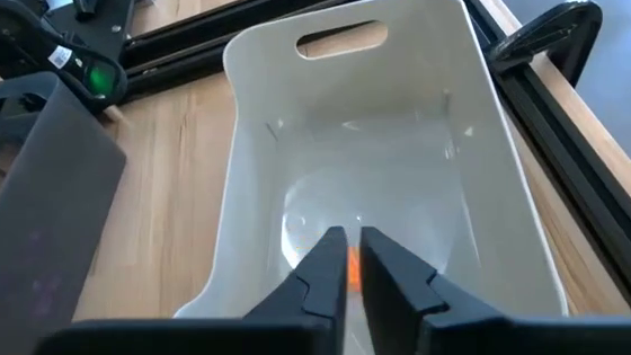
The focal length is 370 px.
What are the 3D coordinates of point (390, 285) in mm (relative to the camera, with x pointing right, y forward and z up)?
(15, 73, -22)

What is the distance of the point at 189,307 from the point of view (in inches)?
5.83

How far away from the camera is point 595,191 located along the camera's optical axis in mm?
188

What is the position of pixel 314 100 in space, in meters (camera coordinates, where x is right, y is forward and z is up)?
(0.000, 0.272, 0.057)

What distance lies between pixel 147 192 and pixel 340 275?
0.839ft

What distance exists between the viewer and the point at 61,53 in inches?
12.73

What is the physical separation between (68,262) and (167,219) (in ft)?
0.218

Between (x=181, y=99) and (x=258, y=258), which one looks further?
(x=181, y=99)

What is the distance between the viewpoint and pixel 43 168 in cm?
22.9

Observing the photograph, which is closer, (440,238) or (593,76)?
(440,238)

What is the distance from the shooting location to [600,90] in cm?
120.2

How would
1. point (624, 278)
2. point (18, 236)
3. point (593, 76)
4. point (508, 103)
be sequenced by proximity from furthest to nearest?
point (593, 76)
point (508, 103)
point (18, 236)
point (624, 278)

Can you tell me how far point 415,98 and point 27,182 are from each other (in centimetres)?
25.0

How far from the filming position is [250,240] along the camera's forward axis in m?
0.220

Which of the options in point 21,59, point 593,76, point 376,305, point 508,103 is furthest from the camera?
point 593,76

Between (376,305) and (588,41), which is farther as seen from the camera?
(588,41)

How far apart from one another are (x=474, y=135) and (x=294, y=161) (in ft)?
0.397

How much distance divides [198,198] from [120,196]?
7.3 cm

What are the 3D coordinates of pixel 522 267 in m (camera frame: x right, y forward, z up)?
(0.083, 0.144, -0.036)

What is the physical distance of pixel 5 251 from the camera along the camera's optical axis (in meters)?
0.202

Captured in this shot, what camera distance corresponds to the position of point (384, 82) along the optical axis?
0.848 feet

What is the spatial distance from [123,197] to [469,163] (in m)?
0.256

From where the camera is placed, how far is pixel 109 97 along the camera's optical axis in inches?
13.05
